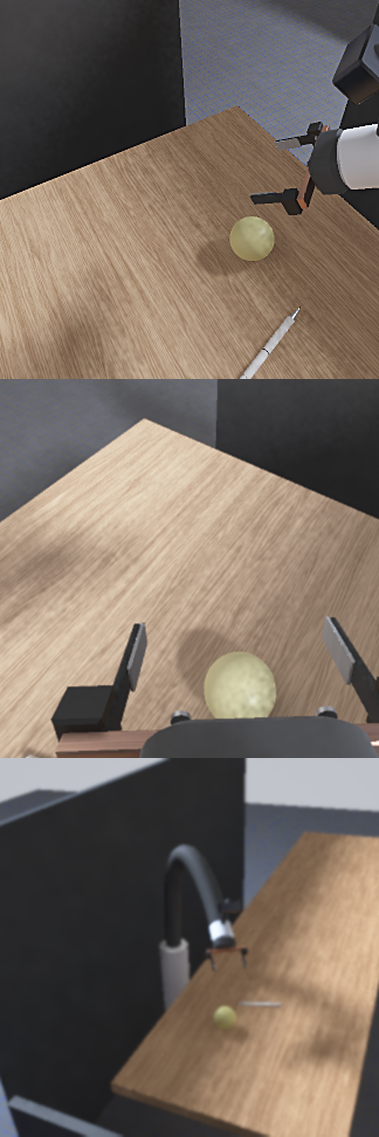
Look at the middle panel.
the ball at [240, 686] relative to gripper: right: 12 millimetres / down: 96 millimetres / forward: 61 millimetres
